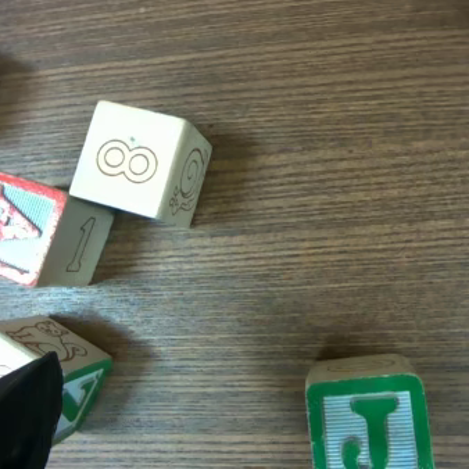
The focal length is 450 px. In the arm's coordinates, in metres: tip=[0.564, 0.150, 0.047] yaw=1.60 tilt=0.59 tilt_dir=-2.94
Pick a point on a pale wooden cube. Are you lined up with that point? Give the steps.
Pale wooden cube: pixel (146, 154)
Where the gripper would land: (297, 348)
Error right in the image ≈ -0.042 m
Error up in the image ≈ 0.058 m
Image right, in the arm's axes = (cos(yaw), sin(yaw)) = (cos(1.60), sin(1.60)) = (-0.029, 1.000)
Image up, in the arm's axes = (-sin(yaw), cos(yaw)) = (-1.000, -0.029)
Move = error right × image right + error up × image up = -0.042 × (-0.029, 1.000) + 0.058 × (-1.000, -0.029) = (-0.057, -0.044) m
Goal = tip + move = (0.564, 0.150) + (-0.057, -0.044) = (0.507, 0.106) m
Distance to move = √((-0.057)² + (-0.044)²) = 0.072 m
Lined up (within 0.02 m)? 0.072 ≥ 0.02, so no
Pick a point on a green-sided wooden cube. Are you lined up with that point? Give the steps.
Green-sided wooden cube: pixel (364, 391)
Where the gripper would land: (297, 348)
Error right in the image ≈ 0.020 m
Error up in the image ≈ -0.007 m
Image right, in the arm's axes = (cos(yaw), sin(yaw)) = (cos(1.60), sin(1.60)) = (-0.029, 1.000)
Image up, in the arm's axes = (-sin(yaw), cos(yaw)) = (-1.000, -0.029)
Move = error right × image right + error up × image up = 0.020 × (-0.029, 1.000) + (-0.007) × (-1.000, -0.029) = (0.006, 0.020) m
Goal = tip + move = (0.564, 0.150) + (0.006, 0.020) = (0.570, 0.170) m
Distance to move = √(0.006² + 0.020²) = 0.021 m
Lined up (within 0.02 m)? 0.021 ≥ 0.02, so no
